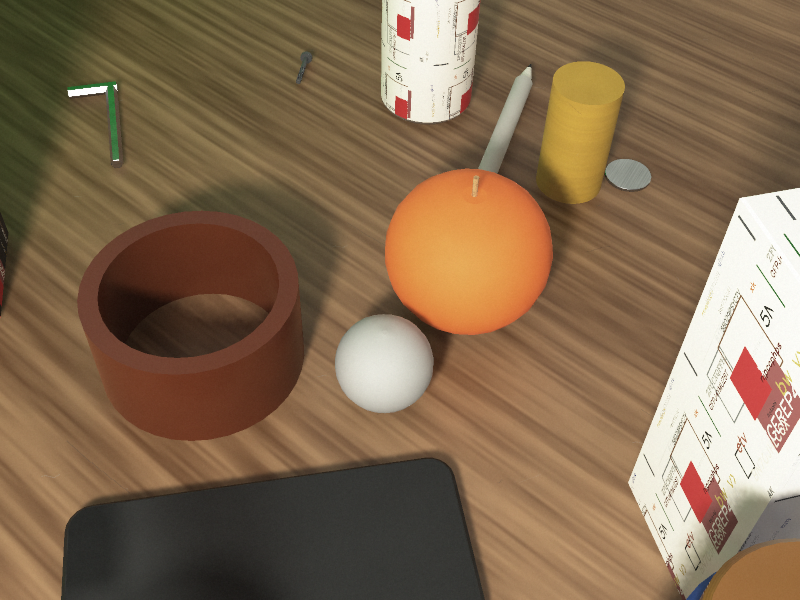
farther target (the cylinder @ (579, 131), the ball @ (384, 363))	The cylinder
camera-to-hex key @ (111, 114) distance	0.552 meters
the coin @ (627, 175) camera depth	0.534 meters
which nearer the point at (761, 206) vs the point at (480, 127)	The point at (761, 206)
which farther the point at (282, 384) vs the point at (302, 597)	The point at (282, 384)
